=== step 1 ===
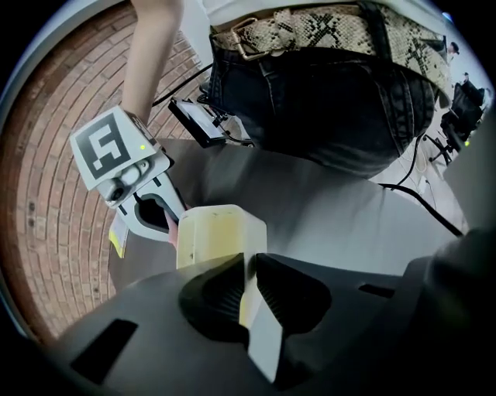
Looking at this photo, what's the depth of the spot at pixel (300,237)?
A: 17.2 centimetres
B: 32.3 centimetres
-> A: 17.2 centimetres
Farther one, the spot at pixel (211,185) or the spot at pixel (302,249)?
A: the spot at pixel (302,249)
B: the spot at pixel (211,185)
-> B: the spot at pixel (211,185)
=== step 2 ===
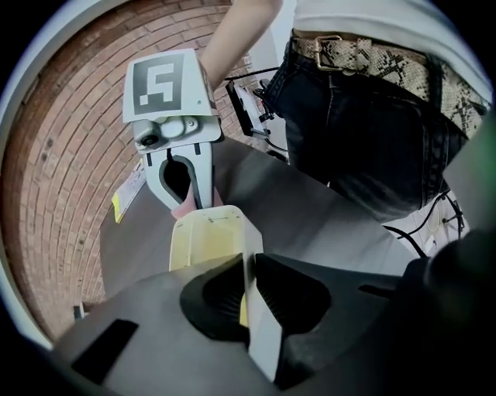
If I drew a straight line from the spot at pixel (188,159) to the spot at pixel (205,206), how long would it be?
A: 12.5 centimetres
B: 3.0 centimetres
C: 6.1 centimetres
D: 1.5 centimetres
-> C: 6.1 centimetres
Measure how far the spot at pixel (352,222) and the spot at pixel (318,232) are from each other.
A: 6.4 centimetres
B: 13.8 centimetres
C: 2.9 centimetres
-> A: 6.4 centimetres
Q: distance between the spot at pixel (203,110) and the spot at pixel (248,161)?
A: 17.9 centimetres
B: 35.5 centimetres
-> A: 17.9 centimetres
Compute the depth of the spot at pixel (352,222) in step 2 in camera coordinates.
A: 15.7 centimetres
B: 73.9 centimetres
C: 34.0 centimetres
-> A: 15.7 centimetres
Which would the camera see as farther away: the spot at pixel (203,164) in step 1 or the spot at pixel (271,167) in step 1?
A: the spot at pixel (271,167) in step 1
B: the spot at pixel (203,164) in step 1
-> B: the spot at pixel (203,164) in step 1
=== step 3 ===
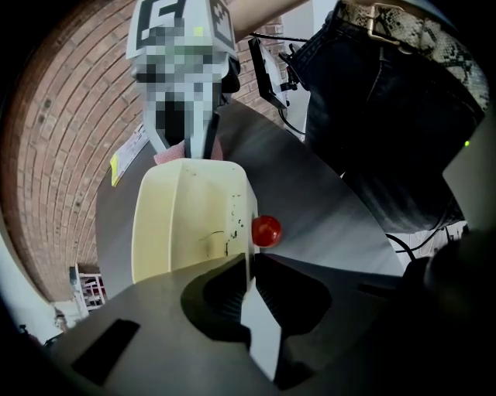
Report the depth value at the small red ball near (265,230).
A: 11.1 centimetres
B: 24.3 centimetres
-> A: 11.1 centimetres
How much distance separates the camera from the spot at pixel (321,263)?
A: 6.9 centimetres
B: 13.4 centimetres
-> B: 13.4 centimetres
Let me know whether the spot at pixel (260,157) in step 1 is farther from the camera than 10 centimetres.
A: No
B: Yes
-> B: Yes
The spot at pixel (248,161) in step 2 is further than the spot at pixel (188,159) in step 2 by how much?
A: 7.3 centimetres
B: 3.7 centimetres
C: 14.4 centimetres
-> C: 14.4 centimetres
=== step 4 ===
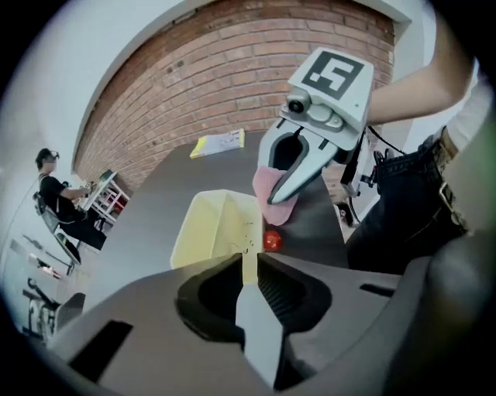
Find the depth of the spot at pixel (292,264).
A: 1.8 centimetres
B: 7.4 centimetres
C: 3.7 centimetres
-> B: 7.4 centimetres
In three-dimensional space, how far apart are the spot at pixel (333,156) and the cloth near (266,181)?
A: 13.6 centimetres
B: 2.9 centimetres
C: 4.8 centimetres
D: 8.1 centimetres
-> D: 8.1 centimetres
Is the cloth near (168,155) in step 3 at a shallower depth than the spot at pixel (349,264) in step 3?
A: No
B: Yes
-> B: Yes
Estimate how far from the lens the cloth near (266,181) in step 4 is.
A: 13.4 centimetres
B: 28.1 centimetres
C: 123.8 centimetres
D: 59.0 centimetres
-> A: 13.4 centimetres
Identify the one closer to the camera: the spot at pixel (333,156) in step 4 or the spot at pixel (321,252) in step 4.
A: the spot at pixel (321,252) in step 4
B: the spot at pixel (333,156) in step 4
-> B: the spot at pixel (333,156) in step 4
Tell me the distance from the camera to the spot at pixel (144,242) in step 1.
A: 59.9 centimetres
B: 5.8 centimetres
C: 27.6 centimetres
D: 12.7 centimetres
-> C: 27.6 centimetres
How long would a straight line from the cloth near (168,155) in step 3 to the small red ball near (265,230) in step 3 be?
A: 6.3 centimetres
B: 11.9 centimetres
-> B: 11.9 centimetres
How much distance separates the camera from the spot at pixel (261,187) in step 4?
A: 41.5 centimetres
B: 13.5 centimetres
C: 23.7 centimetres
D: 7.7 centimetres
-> B: 13.5 centimetres
